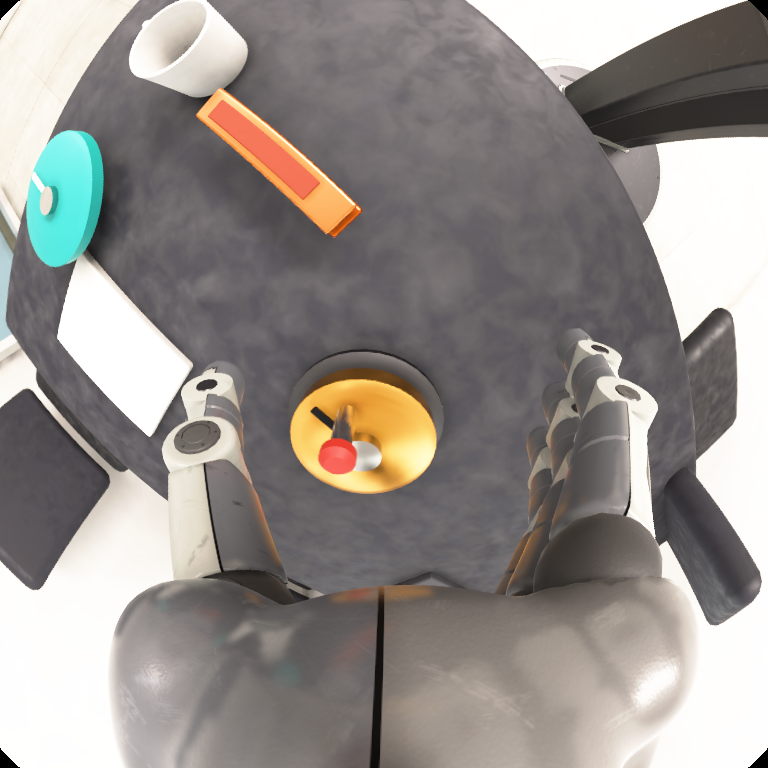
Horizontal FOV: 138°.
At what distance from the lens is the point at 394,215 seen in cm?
27.4

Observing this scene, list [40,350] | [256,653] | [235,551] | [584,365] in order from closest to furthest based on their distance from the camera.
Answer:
1. [256,653]
2. [235,551]
3. [584,365]
4. [40,350]

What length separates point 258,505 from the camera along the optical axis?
0.283 feet

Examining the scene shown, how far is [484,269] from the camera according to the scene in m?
0.296

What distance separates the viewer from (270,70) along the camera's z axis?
0.194m

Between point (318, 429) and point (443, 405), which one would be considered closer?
point (318, 429)

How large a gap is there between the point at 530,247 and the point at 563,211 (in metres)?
0.057

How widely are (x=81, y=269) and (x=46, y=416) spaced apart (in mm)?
804

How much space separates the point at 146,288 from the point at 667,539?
50.57 inches

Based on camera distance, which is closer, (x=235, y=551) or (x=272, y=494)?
(x=235, y=551)

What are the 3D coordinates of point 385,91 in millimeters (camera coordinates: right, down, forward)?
(1, -275, 211)

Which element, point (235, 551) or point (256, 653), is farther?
point (235, 551)

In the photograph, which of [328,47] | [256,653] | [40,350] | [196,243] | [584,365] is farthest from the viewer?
[40,350]

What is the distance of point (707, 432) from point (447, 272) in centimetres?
107.6

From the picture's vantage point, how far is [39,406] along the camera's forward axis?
0.601 metres

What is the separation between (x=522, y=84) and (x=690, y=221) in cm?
141.8

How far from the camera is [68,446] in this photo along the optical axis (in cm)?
64.6

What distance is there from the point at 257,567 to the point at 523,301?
0.332 metres

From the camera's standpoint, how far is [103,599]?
2.014 feet

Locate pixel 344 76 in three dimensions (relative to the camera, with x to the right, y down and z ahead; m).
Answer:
(-0.038, -0.293, 0.202)

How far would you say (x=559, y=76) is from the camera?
0.472m

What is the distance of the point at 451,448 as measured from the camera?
40.7 cm

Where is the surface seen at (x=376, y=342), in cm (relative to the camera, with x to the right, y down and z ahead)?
(-0.8, -4.4, 33.9)
